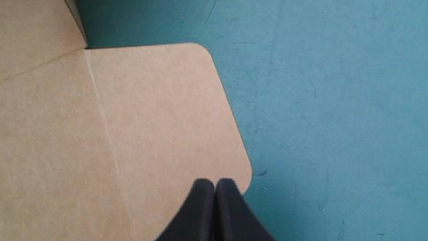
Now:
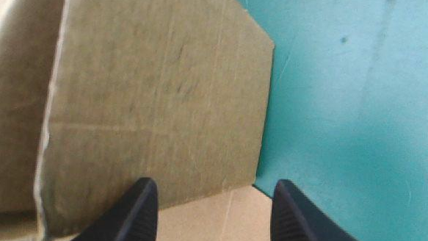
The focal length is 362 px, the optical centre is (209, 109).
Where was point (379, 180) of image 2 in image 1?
[293, 83]
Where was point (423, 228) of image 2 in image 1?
[327, 115]
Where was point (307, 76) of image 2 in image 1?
[234, 9]
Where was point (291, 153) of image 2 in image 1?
[223, 71]
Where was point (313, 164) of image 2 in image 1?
[241, 78]
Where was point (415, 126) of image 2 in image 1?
[316, 41]
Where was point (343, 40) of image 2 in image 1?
out of view
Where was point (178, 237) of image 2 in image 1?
[116, 161]
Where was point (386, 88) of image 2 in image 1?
[294, 15]
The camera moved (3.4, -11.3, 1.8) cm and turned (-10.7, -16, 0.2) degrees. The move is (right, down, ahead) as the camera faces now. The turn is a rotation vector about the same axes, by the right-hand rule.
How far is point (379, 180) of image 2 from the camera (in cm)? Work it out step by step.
Match in image 1: (293, 83)
Lens distortion: small
With the camera's turn undone = (293, 83) rotated by (10.7, 16, -0.2) degrees = (415, 5)
Shift in y = 5 - 180 = -175 px
Pixels from centre = 5 - 109 = -104 px
Depth = (focal length * move down - pixels from centre * move ahead) / shift = (362 * (-11.3) - (-104) * 1.8) / (-175) = (-4090.6 - (-187.2)) / (-175) = -3903.4 / (-175) = 22.3 cm
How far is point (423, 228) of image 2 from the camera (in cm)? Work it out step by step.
Match in image 1: (327, 115)
Lens distortion: small
With the camera's turn undone = (327, 115) rotated by (10.7, 16, -0.2) degrees = (457, 41)
Shift in y = 41 - 228 = -187 px
Pixels from centre = 41 - 109 = -68 px
Depth = (focal length * move down - pixels from centre * move ahead) / shift = (362 * (-11.3) - (-68) * 1.8) / (-187) = (-4090.6 - (-122.4)) / (-187) = -3968.2 / (-187) = 21.2 cm
